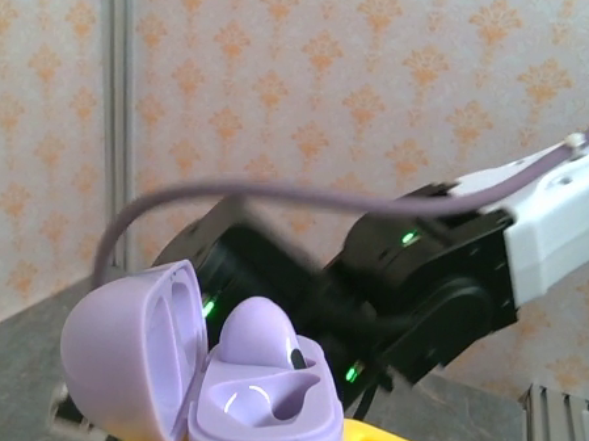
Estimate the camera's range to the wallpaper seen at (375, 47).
approx. 705 mm
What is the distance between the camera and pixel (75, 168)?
approx. 821 mm
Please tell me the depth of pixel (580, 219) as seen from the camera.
approx. 253 mm
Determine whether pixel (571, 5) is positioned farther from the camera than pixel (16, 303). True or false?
false
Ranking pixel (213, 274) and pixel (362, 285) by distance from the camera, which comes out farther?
pixel (362, 285)
